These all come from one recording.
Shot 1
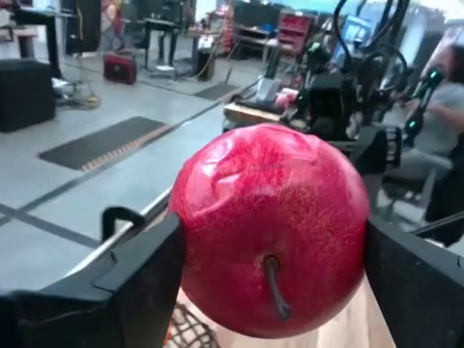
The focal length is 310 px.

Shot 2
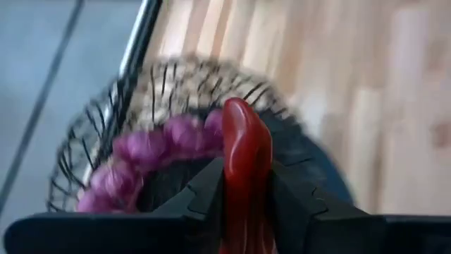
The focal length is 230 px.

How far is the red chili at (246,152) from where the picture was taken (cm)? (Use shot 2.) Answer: 8.2 cm
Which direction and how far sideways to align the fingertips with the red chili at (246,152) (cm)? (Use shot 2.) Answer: 0.3 cm left
